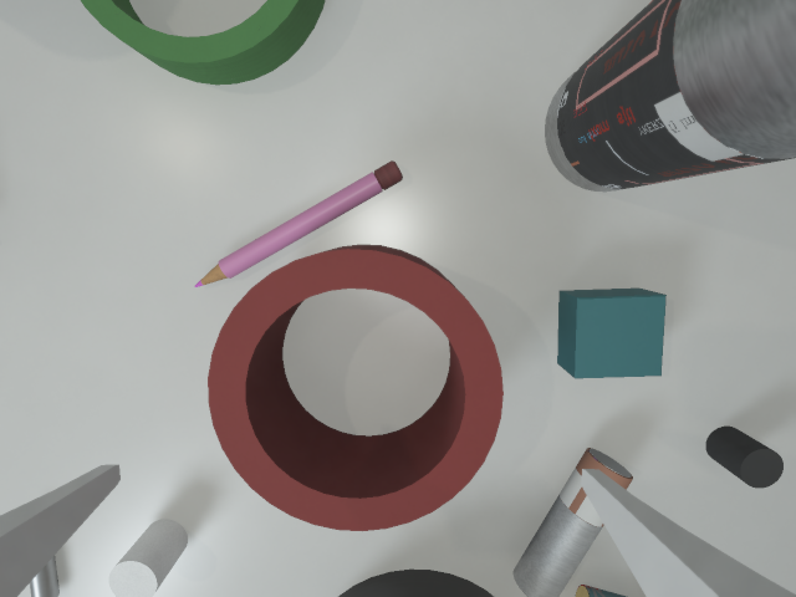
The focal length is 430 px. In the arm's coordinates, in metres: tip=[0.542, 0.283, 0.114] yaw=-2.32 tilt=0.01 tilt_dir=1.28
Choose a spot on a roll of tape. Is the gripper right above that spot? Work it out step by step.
Roll of tape: pixel (327, 457)
Where the gripper would land: (375, 356)
Offset right in the picture ≈ -0.018 m
Offset up in the picture ≈ -0.035 m
Picture right, in the arm's axes = (cos(yaw), sin(yaw)) = (cos(-2.32), sin(-2.32)) = (-0.681, -0.732)
Picture up, in the arm's axes = (-sin(yaw), cos(yaw)) = (0.732, -0.681)
Move = offset right × picture right + offset up × picture up = -0.018 × (-0.681, -0.732) + (-0.035) × (0.732, -0.681) = (-0.013, 0.037) m
New position = tip + move = (0.542, 0.283) + (-0.013, 0.037) = (0.529, 0.320) m
Length of the move = √((-0.013)² + 0.037²) = 0.039 m
Lined up (within 0.02 m)? 0.039 ≥ 0.02, so no
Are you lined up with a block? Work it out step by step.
Block: pixel (611, 332)
Where the gripper would land: (375, 356)
Offset right in the picture ≈ 0.095 m
Offset up in the picture ≈ 0.017 m
Picture right, in the arm's axes = (cos(yaw), sin(yaw)) = (cos(-2.32), sin(-2.32)) = (-0.681, -0.732)
Picture up, in the arm's axes = (-sin(yaw), cos(yaw)) = (0.732, -0.681)
Move = offset right × picture right + offset up × picture up = 0.095 × (-0.681, -0.732) + 0.017 × (0.732, -0.681) = (-0.052, -0.081) m
New position = tip + move = (0.542, 0.283) + (-0.052, -0.081) = (0.490, 0.202) m
Length of the move = √((-0.052)² + (-0.081)²) = 0.096 m
Lined up (within 0.02 m)? 0.096 ≥ 0.02, so no
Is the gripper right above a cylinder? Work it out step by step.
Cylinder: pixel (744, 457)
Where the gripper would land: (375, 356)
Offset right in the picture ≈ 0.156 m
Offset up in the picture ≈ -0.035 m
Picture right, in the arm's axes = (cos(yaw), sin(yaw)) = (cos(-2.32), sin(-2.32)) = (-0.681, -0.732)
Picture up, in the arm's axes = (-sin(yaw), cos(yaw)) = (0.732, -0.681)
Move = offset right × picture right + offset up × picture up = 0.156 × (-0.681, -0.732) + (-0.035) × (0.732, -0.681) = (-0.132, -0.090) m
New position = tip + move = (0.542, 0.283) + (-0.132, -0.090) = (0.410, 0.193) m
Length of the move = √((-0.132)² + (-0.090)²) = 0.160 m
Lined up (within 0.02 m)? 0.160 ≥ 0.02, so no
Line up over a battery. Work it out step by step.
Battery: pixel (566, 531)
Where the gripper would land: (375, 356)
Offset right in the picture ≈ 0.085 m
Offset up in the picture ≈ -0.072 m
Picture right, in the arm's axes = (cos(yaw), sin(yaw)) = (cos(-2.32), sin(-2.32)) = (-0.681, -0.732)
Picture up, in the arm's axes = (-sin(yaw), cos(yaw)) = (0.732, -0.681)
Move = offset right × picture right + offset up × picture up = 0.085 × (-0.681, -0.732) + (-0.072) × (0.732, -0.681) = (-0.111, -0.013) m
New position = tip + move = (0.542, 0.283) + (-0.111, -0.013) = (0.431, 0.270) m
Length of the move = √((-0.111)² + (-0.013)²) = 0.112 m
Already lined up (within 0.02 m)? 0.112 ≥ 0.02, so no
